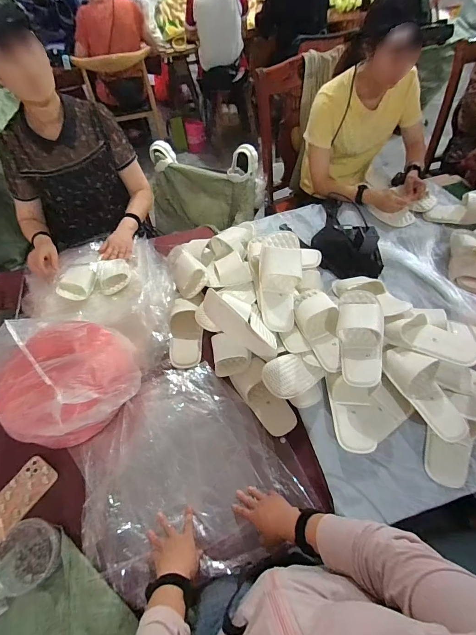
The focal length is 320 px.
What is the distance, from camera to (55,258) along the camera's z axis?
3.302ft

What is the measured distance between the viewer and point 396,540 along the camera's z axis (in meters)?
0.384

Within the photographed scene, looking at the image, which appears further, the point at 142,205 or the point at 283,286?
the point at 142,205

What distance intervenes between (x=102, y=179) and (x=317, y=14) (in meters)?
1.642

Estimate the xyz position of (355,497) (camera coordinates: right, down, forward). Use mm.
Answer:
(244, 376, 666)

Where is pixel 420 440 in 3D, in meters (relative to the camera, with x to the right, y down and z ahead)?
(0.401, 0.273, 0.711)

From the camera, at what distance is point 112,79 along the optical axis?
1.864 m

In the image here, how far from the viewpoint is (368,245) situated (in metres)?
0.924

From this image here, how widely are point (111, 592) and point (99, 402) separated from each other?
33.9 centimetres

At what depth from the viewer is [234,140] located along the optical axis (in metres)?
2.326

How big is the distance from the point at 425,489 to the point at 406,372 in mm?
242

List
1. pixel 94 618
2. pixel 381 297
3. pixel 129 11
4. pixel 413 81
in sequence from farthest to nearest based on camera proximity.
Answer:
pixel 129 11 > pixel 413 81 > pixel 381 297 > pixel 94 618

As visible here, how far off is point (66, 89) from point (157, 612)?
2.642m

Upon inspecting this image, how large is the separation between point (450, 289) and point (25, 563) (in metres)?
1.171

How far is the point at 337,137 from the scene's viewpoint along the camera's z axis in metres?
1.125

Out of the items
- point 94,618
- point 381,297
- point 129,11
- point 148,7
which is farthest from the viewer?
point 148,7

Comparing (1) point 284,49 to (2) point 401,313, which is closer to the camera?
(2) point 401,313

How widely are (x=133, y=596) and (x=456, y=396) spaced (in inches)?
30.36

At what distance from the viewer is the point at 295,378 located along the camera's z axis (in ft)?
2.455

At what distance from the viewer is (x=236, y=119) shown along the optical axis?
223.3 cm

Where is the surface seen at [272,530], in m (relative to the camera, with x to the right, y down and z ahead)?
(0.058, 0.371, 0.548)

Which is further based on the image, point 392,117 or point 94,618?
point 392,117

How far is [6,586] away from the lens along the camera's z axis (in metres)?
0.549
